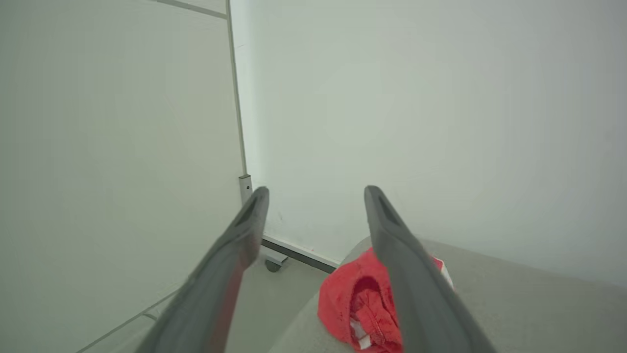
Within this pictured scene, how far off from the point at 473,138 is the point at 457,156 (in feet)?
0.178

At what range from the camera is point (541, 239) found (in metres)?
0.537

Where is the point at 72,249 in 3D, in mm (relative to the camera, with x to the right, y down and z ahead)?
(-563, 146, 536)

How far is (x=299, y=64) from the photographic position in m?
0.769

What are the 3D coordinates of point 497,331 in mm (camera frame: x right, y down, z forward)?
(259, 202, 320)

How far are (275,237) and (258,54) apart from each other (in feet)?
2.340

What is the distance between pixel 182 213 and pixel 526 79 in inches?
37.66

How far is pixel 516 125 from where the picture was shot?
20.32 inches

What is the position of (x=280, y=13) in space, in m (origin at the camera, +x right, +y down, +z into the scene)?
(-0.103, -0.562, 0.761)

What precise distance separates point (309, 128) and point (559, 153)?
2.088 ft

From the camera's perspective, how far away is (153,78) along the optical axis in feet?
1.989

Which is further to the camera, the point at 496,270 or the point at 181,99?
the point at 181,99

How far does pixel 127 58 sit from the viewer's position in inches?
21.62

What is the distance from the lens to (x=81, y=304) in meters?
0.567

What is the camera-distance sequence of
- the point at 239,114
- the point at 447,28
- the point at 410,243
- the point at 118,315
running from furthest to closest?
the point at 239,114 → the point at 118,315 → the point at 447,28 → the point at 410,243

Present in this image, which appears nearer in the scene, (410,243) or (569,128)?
(410,243)

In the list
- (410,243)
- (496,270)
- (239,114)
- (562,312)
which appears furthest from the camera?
(239,114)

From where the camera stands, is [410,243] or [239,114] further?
[239,114]

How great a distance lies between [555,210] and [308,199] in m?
0.670

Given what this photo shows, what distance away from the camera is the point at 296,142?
84.9 centimetres

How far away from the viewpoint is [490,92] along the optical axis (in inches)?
20.80

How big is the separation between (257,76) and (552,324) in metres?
0.986

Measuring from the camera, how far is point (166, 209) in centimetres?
70.3
